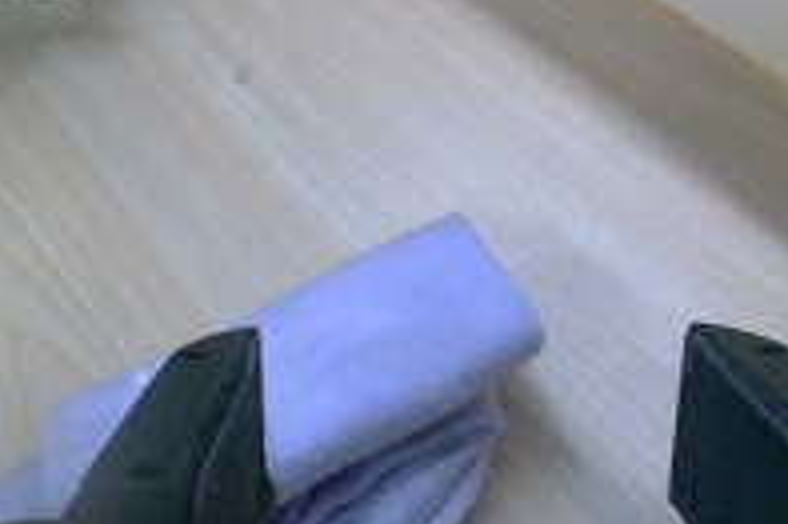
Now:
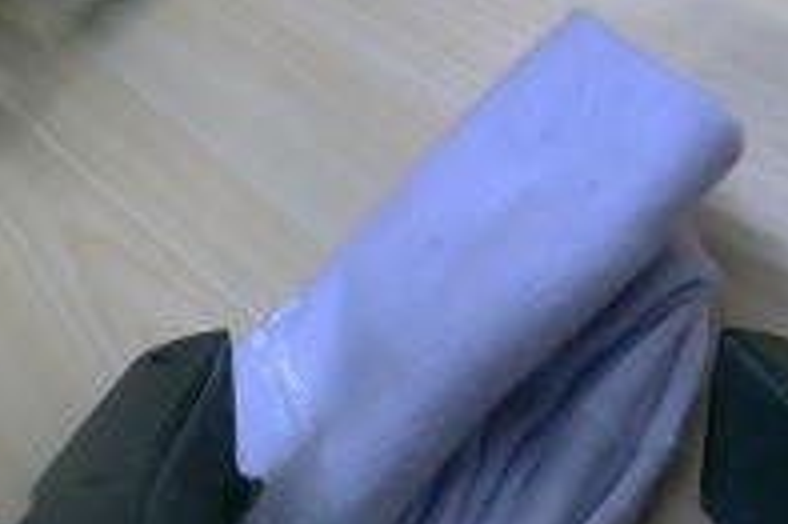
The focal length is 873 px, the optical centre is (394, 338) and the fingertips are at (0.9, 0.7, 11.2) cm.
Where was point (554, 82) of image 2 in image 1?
[429, 259]
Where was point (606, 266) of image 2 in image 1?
[432, 400]
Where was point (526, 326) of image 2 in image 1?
[366, 426]
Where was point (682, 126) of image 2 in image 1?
[506, 322]
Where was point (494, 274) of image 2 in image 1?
[353, 382]
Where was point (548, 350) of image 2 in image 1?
[376, 448]
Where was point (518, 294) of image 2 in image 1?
[366, 402]
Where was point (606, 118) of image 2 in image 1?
[459, 298]
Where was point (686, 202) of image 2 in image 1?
[496, 371]
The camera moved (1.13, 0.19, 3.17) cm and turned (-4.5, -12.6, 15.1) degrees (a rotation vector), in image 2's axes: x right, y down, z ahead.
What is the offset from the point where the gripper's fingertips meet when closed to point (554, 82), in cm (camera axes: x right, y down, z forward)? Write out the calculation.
Match in image 1: (429, 259)
Lens distortion: small
Without the rotation = (429, 259) rotated by (4.5, 12.6, -15.1) degrees = (593, 154)
Shift in y = 154 - 82 = 72 px
Pixels from centre = 154 - 338 = -184 px
Depth = (focal length * move down - pixels from centre * move ahead) / shift = (873 * 0.19 - (-184) * 3.17) / 72 = (165.87 - (-583.28)) / 72 = 749.15 / 72 = 10.4 cm
Right of the camera = (x - centre x) * depth / focal length = (554 - 394) * 10.4 / 873 = 1.9 cm
Down from the camera = (y - centre y) * depth / focal length = (82 - 338) * 10.4 / 873 = -3.0 cm
Offset = (right, down, depth) - fingertips = (1.9, -3.0, 10.4) - (0.9, 0.7, 11.2) = (1.0, -3.7, -0.8) cm
Between the fingers? no
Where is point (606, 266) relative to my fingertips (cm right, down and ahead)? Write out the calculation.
Match in image 1: (432, 400)
Lens distortion: small
Without the rotation = (432, 400) rotated by (4.5, 12.6, -15.1) degrees = (633, 295)
Shift in y = 295 - 266 = 29 px
Pixels from centre = 295 - 338 = -43 px
Depth = (focal length * move down - pixels from centre * move ahead) / shift = (873 * 0.19 - (-43) * 3.17) / 29 = (165.87 - (-136.31)) / 29 = 302.18 / 29 = 10.4 cm
Right of the camera = (x - centre x) * depth / focal length = (606 - 394) * 10.4 / 873 = 2.5 cm
Down from the camera = (y - centre y) * depth / focal length = (266 - 338) * 10.4 / 873 = -0.9 cm
Offset = (right, down, depth) - fingertips = (2.5, -0.9, 10.4) - (0.9, 0.7, 11.2) = (1.6, -1.6, -0.8) cm
Between the fingers? maybe
